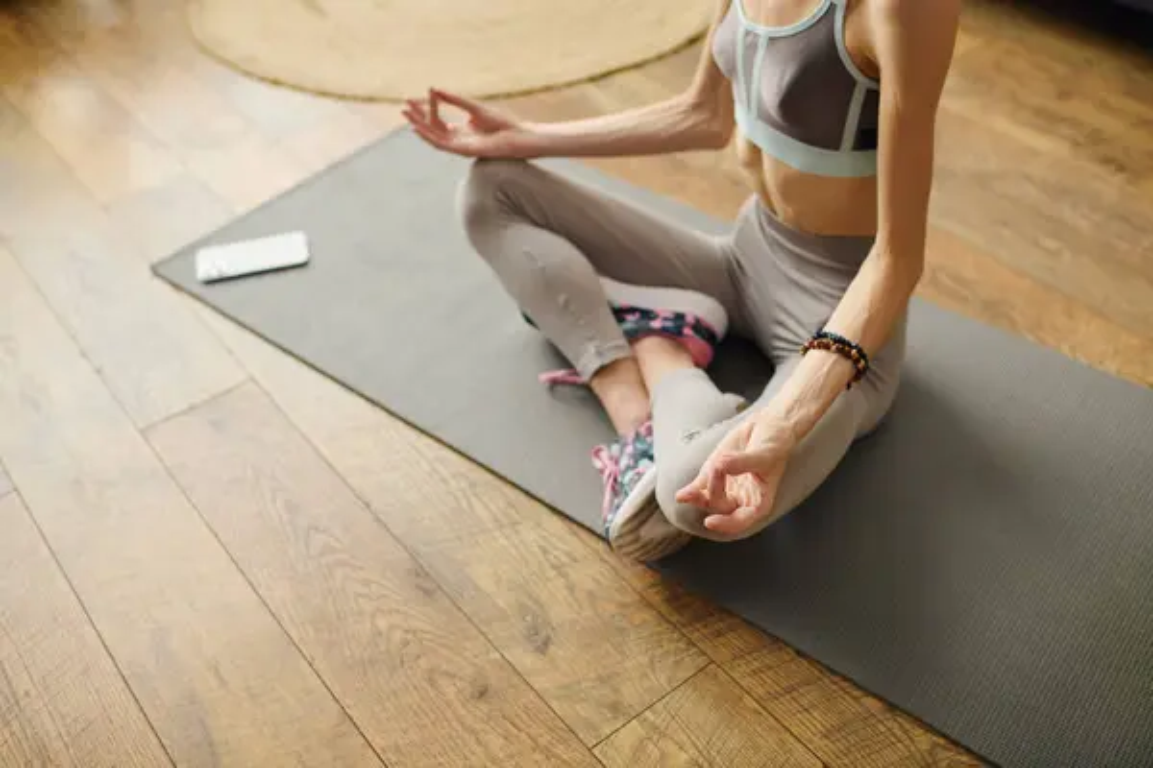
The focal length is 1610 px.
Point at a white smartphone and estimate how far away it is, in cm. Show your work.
Pixel: (250, 256)
Opposite edges: (196, 267), (306, 246)
Span in the image = √((306 - 196)² + (267 - 246)²) = 112 px
Physical span ≈ 14.0 cm
Distance from the camera = focal length × physical span / span in the image = 1610 × 14.0 / 112 = 201.2 cm
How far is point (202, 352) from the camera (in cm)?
190.6
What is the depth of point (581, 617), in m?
1.596
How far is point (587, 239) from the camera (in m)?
1.736
